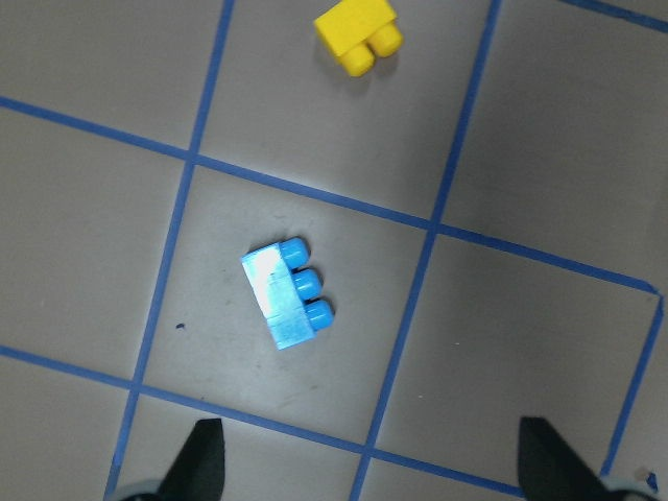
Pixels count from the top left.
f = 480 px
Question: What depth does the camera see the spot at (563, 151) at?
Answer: 46.4 cm

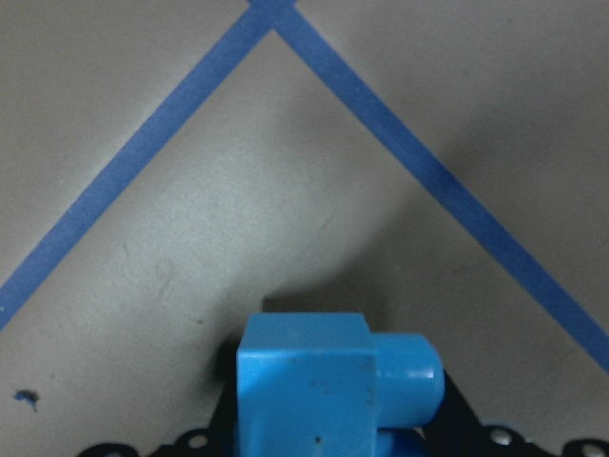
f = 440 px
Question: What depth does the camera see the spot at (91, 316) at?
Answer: 16.2 cm

